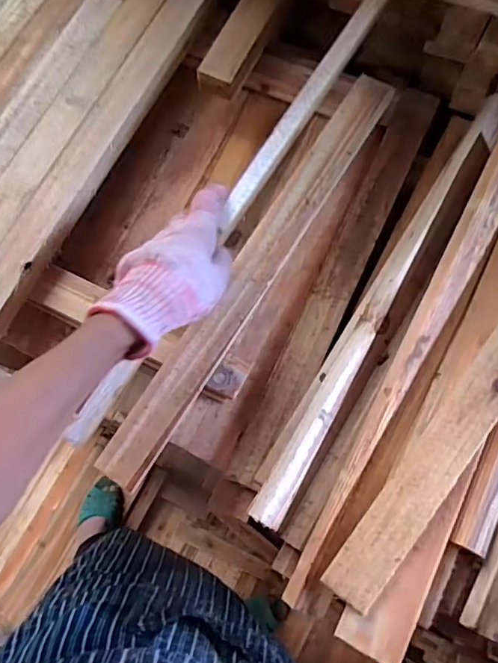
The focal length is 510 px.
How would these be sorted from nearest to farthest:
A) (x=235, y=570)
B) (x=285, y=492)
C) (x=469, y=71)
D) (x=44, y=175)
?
(x=285, y=492)
(x=44, y=175)
(x=469, y=71)
(x=235, y=570)

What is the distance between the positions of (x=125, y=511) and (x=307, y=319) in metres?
0.921

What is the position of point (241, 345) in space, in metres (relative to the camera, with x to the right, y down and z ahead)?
(-0.009, 0.016, 0.520)

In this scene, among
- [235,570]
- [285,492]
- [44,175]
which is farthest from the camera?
[235,570]

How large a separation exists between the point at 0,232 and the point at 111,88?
0.196 m

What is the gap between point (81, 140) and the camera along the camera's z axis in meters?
0.522

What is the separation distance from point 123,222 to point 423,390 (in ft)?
1.171

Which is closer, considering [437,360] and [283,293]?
[437,360]

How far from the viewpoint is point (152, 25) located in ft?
1.871

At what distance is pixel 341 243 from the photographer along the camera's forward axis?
562 millimetres

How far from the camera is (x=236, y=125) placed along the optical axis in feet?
1.989

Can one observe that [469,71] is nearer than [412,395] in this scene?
No

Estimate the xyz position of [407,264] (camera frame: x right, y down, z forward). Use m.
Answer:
(0.151, -0.063, 0.509)

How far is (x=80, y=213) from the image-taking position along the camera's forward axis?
52.1 cm

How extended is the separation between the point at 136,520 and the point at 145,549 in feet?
1.742

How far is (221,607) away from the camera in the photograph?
627 mm

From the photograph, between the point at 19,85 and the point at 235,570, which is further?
the point at 235,570

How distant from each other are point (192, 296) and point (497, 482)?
30.5 centimetres

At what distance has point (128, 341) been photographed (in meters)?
0.361

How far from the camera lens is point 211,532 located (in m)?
1.249

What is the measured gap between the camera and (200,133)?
60.5 cm

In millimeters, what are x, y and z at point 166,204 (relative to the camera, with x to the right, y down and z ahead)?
(-94, -140, 569)

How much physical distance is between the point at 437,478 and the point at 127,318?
0.285 meters
